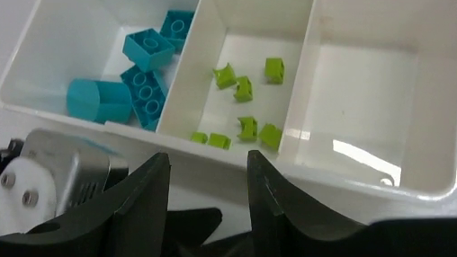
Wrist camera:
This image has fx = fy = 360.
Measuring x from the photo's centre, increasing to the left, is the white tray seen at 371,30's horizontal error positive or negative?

Negative.

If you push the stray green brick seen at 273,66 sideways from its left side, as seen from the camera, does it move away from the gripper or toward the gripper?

Away from the gripper.

